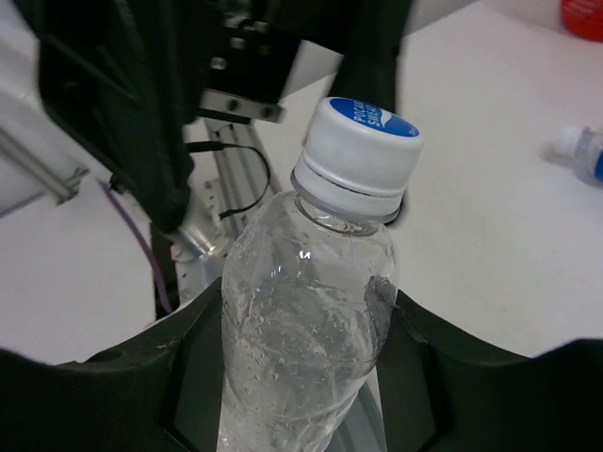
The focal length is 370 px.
1. Estimate the distance between the camera and the spot at (343, 387).
0.123 m
2. Estimate the distance between the camera and the spot at (84, 411).
0.052 m
3. Estimate the distance between the camera and the spot at (430, 302).
0.367 m
4. Estimate the distance between the camera and the spot at (529, 88).
0.500 m
